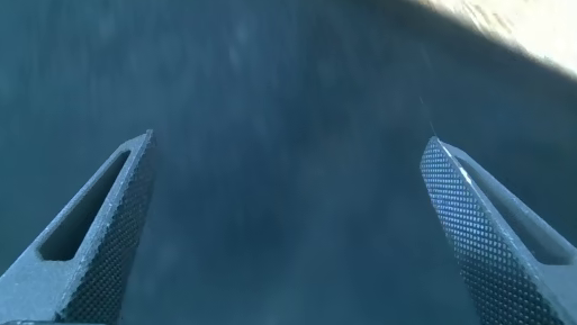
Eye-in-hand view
**Question:** Along the viewing direction, how far away is point x=295, y=75? No need to be exact.
**Answer:** Approximately 299 mm.

**Question:** camera to point x=465, y=301 distance pls
No need to be exact.
**Answer:** About 271 mm.

**Question:** Am I right that point x=300, y=81 is closer to the camera than point x=467, y=178, or not?
**Answer:** no

